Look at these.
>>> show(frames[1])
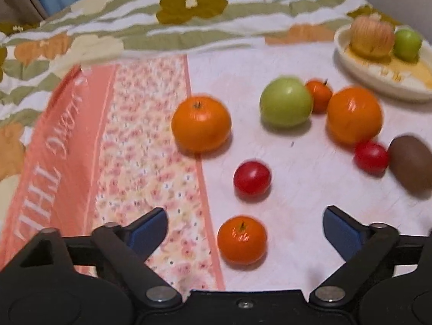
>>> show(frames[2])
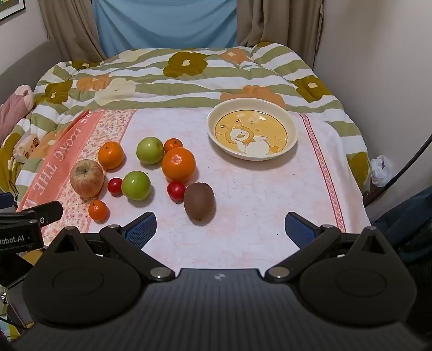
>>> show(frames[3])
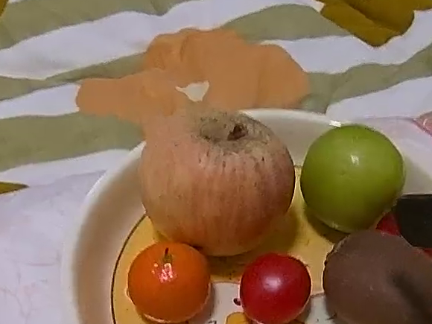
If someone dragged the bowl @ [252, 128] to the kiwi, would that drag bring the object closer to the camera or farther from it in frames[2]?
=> Closer
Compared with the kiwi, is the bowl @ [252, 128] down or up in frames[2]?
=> Up
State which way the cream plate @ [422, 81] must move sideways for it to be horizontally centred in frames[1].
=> Left
